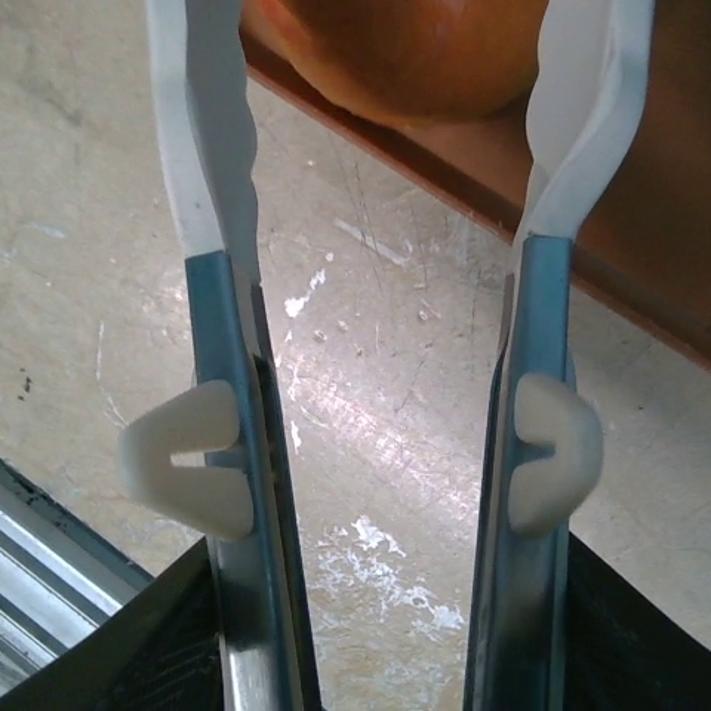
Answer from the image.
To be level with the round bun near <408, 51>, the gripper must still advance 7 cm.
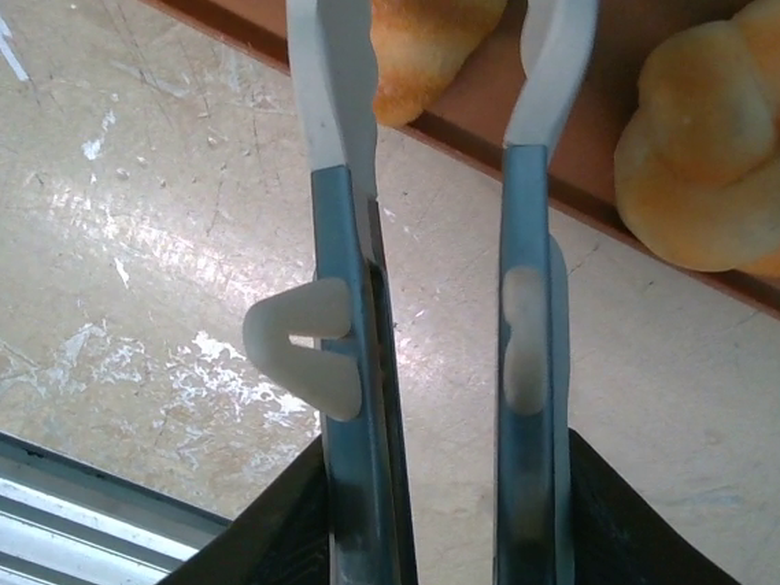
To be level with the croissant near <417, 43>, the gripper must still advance 11 cm.
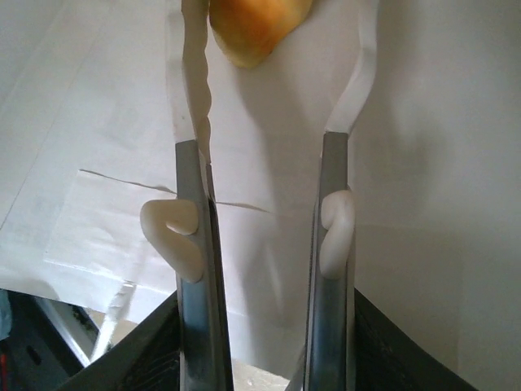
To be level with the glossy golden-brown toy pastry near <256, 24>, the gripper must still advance 11 cm.
